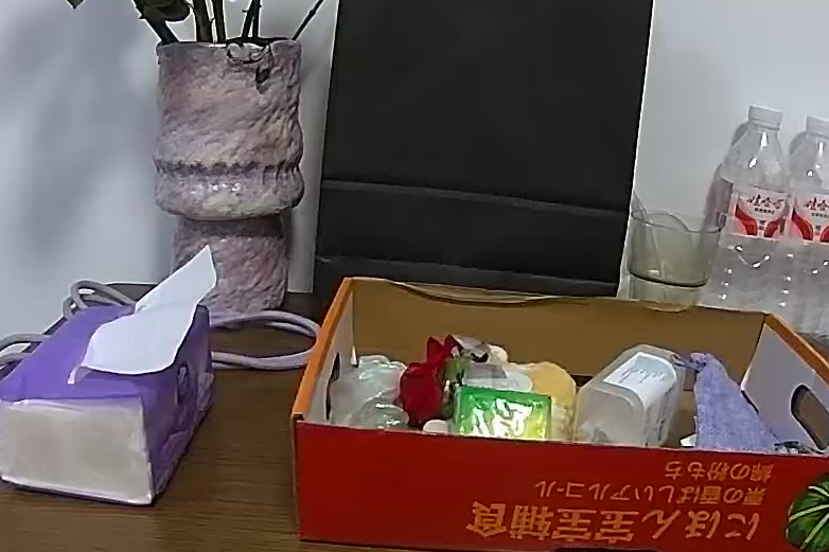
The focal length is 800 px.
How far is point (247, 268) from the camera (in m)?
0.648
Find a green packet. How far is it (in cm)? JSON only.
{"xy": [501, 416], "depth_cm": 39.5}
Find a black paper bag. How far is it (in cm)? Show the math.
Position in the image: (483, 125)
Edges: (325, 114), (636, 145)
Size in the image = √((636 - 325)² + (145 - 114)²) = 313 px
Real size ≈ 24.5 cm
Depth = focal length · real size / size in the image = 800 · 24.5 / 313 = 62.6 cm
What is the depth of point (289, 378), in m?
0.563
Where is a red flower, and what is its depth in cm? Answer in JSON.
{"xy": [427, 385], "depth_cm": 42.4}
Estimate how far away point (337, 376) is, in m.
0.493
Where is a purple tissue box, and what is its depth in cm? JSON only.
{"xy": [102, 406], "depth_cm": 37.3}
